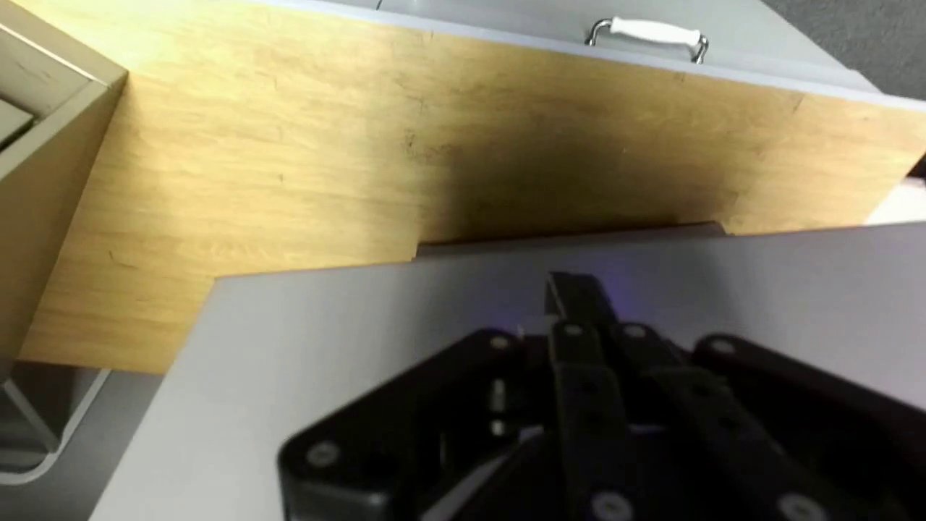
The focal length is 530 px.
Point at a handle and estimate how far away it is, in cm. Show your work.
Location: (655, 32)
Endpoints: (591, 28), (707, 48)
Size in pixels = √((707 - 591)² + (48 - 28)²) = 118 px
Real size ≈ 13.9 cm
Distance from the camera = focal length × real size / size in pixels = 530 × 13.9 / 118 = 62.4 cm
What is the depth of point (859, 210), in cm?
64.0
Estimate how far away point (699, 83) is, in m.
0.531
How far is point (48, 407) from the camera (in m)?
1.124
